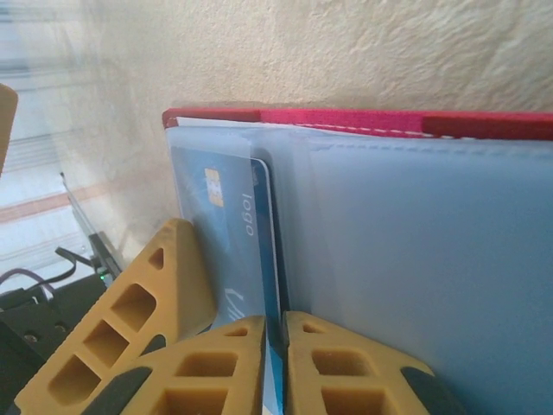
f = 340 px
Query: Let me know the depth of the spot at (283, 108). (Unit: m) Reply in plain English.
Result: The distance between the lens and the spot at (283, 108) is 0.079 m.
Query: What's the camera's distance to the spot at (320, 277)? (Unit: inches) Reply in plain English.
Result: The distance between the lens and the spot at (320, 277) is 3.1 in.
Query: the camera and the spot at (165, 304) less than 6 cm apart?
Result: No.
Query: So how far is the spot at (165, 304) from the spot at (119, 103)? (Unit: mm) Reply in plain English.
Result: The segment joining the spot at (165, 304) and the spot at (119, 103) has a length of 128 mm.
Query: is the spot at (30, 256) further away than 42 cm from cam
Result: Yes.
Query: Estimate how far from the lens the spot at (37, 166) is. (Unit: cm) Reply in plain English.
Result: The z-distance from the camera to the spot at (37, 166) is 57.5 cm.
